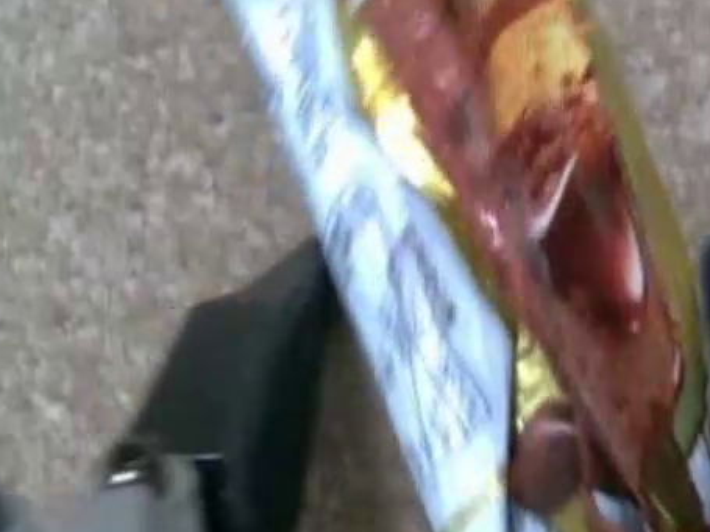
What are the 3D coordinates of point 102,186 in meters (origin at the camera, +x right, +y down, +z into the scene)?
(-0.041, -0.010, 0.132)

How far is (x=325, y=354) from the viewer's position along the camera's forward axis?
120 mm

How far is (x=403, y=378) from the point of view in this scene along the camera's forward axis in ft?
0.34

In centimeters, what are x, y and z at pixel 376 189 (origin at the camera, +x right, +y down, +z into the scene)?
(0.3, -0.8, 10.5)

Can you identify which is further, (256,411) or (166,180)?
(166,180)

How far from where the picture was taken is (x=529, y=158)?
9.8 cm

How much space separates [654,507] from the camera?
9.2 cm

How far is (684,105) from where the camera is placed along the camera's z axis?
0.12 metres

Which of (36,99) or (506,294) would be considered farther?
(36,99)

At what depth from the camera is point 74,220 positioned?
0.13 metres

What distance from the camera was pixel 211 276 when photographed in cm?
12.7

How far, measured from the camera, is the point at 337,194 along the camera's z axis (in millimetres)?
108

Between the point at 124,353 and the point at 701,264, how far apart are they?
0.298 feet

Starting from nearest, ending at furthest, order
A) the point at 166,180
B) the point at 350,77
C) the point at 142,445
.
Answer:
1. the point at 142,445
2. the point at 350,77
3. the point at 166,180

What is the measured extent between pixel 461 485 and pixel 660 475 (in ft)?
0.09

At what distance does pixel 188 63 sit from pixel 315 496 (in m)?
0.06

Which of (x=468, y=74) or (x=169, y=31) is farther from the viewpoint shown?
(x=169, y=31)

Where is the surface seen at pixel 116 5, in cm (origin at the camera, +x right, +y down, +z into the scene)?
(-4.1, -3.4, 13.9)

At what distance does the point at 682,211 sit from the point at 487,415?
0.04m

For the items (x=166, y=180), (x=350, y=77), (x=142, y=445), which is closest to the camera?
(x=142, y=445)

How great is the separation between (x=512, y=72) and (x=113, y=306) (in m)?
0.07

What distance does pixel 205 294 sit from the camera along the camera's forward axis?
127 millimetres
